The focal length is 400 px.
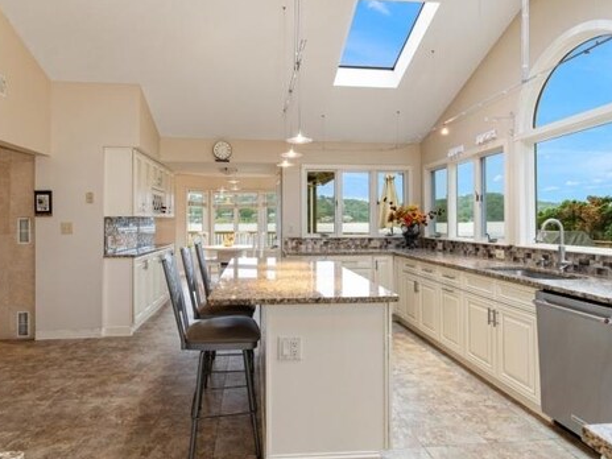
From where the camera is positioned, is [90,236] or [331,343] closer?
[331,343]

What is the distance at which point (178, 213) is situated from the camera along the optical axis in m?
9.84

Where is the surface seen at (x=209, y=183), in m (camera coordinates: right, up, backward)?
(-2.46, 1.16, -10.12)

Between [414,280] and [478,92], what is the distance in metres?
2.22

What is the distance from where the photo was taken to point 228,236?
31.7 feet

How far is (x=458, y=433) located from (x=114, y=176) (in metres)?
4.21

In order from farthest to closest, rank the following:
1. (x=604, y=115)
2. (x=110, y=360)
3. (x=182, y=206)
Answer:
(x=182, y=206), (x=110, y=360), (x=604, y=115)

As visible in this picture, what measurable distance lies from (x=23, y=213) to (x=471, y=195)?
17.0ft

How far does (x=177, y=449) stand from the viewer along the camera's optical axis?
238cm

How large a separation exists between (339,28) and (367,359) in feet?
10.6

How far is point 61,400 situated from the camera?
9.80ft

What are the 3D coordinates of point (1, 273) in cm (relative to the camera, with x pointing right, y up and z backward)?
(-337, -49, -442)

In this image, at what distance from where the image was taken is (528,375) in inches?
111

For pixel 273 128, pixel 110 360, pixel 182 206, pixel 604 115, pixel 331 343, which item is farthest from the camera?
pixel 182 206

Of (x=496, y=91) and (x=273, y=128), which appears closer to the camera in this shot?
(x=496, y=91)

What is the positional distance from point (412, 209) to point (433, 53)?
197cm

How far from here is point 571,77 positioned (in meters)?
3.30

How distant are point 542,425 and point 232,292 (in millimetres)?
2173

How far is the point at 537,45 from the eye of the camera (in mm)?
3512

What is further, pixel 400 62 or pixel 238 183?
pixel 238 183

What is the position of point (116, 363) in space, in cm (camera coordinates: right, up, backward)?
(-175, -123, -375)

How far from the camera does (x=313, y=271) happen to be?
3.17 metres

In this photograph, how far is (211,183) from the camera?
10131 millimetres
